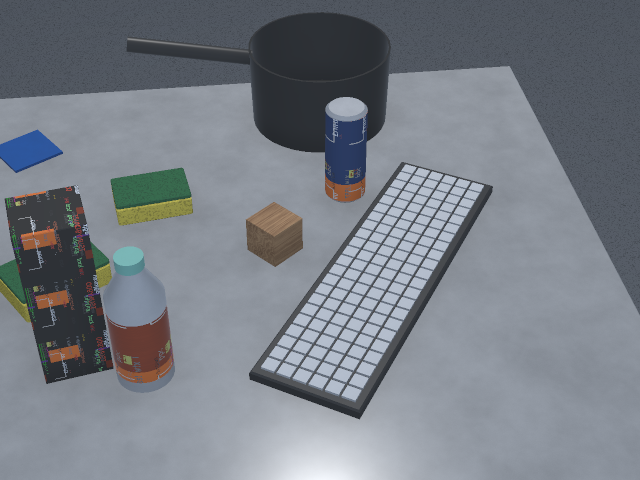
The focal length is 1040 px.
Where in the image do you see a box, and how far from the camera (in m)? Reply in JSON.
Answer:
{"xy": [59, 282], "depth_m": 1.037}

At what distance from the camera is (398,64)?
10.360ft

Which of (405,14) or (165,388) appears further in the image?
(405,14)

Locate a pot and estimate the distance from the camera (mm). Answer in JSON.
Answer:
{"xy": [301, 58], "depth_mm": 1570}

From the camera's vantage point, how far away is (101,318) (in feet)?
3.553

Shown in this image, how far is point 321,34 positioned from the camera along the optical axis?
155.0 cm

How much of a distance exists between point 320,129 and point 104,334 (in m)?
0.473

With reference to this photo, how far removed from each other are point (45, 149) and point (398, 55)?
75.16 inches

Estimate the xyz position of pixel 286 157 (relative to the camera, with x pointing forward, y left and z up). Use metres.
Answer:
(1.443, 0.047, 0.115)

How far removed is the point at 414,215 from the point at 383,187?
75mm

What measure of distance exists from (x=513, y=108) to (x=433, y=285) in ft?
1.427

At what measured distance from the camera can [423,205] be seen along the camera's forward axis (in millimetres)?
1334

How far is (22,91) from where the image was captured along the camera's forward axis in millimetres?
3039

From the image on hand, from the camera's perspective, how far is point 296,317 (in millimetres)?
1171

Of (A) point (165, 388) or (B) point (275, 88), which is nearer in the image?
(A) point (165, 388)

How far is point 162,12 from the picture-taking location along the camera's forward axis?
3.420 metres

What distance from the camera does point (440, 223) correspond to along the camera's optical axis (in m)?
1.302

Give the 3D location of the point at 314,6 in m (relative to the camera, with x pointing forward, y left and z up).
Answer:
(3.453, 0.018, 0.777)

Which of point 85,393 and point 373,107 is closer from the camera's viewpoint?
point 85,393
